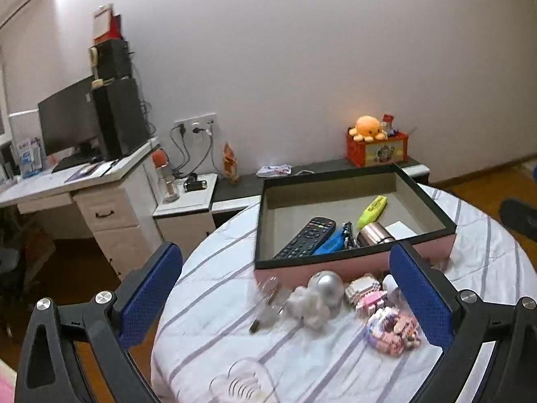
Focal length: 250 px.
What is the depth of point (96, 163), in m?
0.970
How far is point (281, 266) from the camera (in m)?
0.285
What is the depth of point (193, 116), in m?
1.305
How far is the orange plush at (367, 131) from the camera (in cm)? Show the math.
True size ≈ 14.6 cm
Endpoints: (365, 115), (369, 142)
Apparent size = √((369 - 365)² + (142 - 115)²) = 27 px
Distance from the camera = focal length · true size / apparent size = 250 · 14.6 / 27 = 135.2 cm
